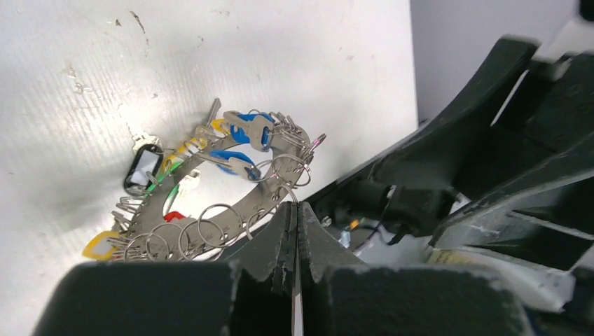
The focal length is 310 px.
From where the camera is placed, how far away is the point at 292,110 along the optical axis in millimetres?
396

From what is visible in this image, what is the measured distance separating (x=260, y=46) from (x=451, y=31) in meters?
0.409

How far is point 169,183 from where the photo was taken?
273mm

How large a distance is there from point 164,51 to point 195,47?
3.2 cm

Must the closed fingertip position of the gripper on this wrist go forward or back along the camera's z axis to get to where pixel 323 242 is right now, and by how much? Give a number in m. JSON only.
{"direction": "back", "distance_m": 0.057}

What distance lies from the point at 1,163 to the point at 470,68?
67.4 cm

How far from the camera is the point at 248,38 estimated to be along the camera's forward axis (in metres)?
0.345

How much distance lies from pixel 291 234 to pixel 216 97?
0.258m

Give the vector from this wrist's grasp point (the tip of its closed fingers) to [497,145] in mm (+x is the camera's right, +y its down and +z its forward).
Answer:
(117, -33, 29)

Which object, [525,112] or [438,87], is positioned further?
[438,87]

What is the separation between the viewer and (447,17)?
563 millimetres

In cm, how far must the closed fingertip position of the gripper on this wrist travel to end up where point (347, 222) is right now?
34.3

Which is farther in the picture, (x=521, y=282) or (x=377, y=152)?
(x=377, y=152)

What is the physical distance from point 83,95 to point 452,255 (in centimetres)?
74.3

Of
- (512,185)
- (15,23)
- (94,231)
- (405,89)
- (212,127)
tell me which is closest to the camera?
(512,185)

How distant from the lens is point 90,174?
0.248 meters

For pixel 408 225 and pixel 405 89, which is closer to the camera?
pixel 408 225

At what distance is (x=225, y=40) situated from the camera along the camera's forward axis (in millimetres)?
326

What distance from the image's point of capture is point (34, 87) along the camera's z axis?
0.220 m

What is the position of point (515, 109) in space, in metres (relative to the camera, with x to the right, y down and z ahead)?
(0.122, -0.035, 0.172)

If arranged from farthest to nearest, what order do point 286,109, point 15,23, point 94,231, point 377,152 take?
point 377,152 → point 286,109 → point 94,231 → point 15,23

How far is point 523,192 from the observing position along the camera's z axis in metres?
0.138

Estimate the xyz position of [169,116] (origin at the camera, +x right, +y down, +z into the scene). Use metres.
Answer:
(-0.126, -0.052, 0.290)

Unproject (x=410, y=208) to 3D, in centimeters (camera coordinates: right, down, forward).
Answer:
(13.8, 4.8, 38.6)

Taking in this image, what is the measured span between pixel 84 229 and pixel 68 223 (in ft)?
0.040

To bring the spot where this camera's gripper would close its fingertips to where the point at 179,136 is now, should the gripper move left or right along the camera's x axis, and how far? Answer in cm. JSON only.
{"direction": "left", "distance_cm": 11.8}

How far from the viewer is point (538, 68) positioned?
0.538 feet
